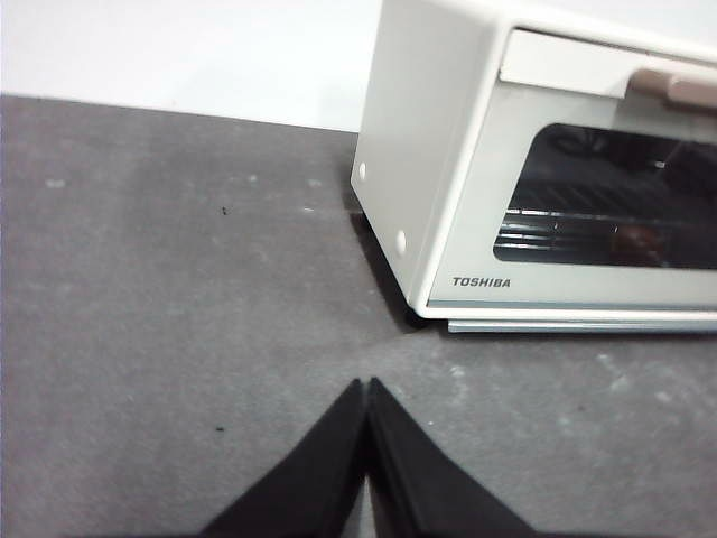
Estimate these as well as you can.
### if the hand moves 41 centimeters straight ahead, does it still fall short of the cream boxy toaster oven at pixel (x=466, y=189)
No.

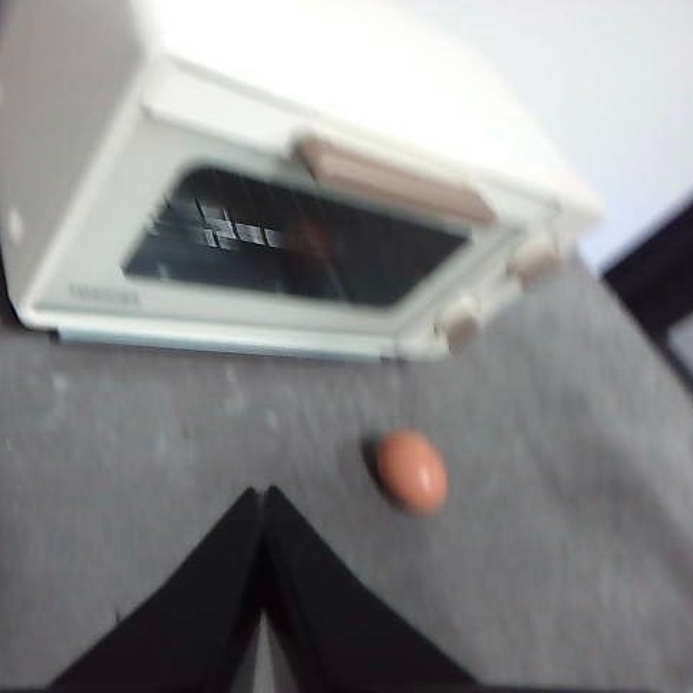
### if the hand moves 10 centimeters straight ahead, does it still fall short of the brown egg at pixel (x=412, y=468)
Yes.

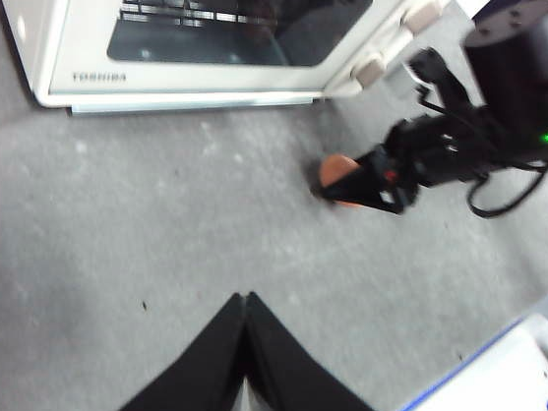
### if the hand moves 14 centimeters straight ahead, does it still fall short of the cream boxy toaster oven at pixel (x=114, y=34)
Yes.

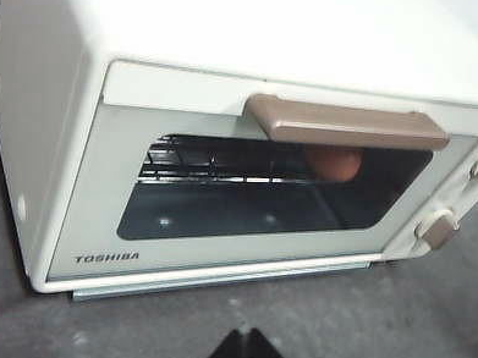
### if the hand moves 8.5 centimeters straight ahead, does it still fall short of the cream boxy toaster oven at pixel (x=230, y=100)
Yes.

